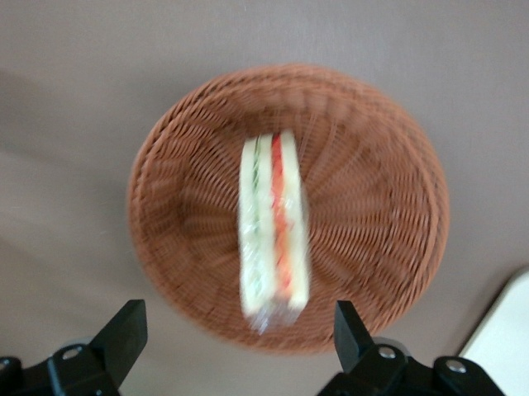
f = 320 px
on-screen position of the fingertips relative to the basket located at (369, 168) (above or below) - below
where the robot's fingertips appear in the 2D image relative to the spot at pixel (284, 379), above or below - above
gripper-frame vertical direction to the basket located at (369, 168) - up
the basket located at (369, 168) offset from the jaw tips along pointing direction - 0.155 m
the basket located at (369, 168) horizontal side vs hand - right
